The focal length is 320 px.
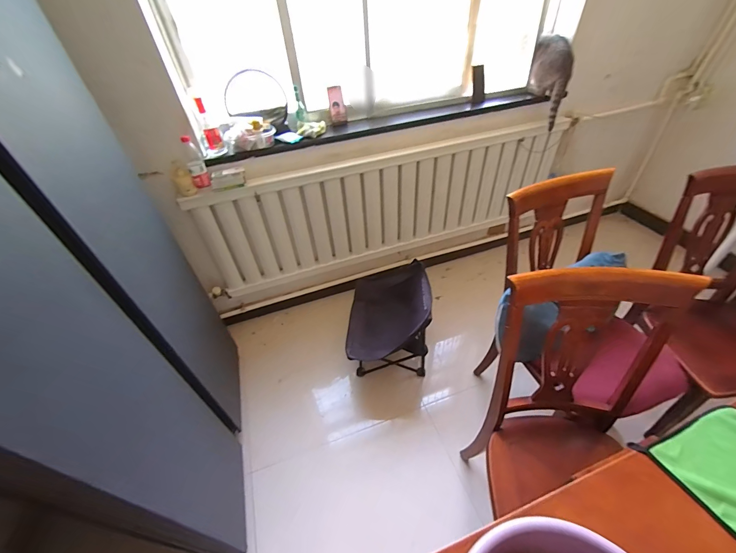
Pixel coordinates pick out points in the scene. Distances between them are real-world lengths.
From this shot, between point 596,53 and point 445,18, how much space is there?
75.5 cm

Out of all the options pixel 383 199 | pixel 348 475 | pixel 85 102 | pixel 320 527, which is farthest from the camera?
pixel 383 199

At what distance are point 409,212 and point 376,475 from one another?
1.249 meters

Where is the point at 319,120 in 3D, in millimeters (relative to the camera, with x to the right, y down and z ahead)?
(-217, -699, 1429)

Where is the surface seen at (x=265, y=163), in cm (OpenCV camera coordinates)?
(-42.3, -46.6, 131.5)

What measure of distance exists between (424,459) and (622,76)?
6.801ft

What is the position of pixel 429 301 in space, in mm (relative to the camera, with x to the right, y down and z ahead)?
(262, 105, 1358)

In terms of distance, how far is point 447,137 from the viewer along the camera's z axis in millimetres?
1498

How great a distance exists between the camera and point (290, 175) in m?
1.383

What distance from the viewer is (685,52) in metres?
1.621

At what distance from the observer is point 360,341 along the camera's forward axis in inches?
58.71

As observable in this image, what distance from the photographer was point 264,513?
1.220 metres

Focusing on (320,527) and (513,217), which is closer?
(513,217)

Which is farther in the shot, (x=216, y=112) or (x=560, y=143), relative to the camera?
(x=560, y=143)

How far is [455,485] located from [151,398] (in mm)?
1099

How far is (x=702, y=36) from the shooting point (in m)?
1.593

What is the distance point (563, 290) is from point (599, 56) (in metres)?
1.459

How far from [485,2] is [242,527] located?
2.270 m

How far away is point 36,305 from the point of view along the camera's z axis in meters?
0.559

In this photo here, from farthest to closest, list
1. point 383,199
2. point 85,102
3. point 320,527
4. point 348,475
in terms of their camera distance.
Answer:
point 383,199
point 348,475
point 320,527
point 85,102

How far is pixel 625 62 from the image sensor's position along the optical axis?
5.141 feet

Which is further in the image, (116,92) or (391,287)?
(391,287)

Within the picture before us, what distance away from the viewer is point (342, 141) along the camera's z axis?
142.9 centimetres
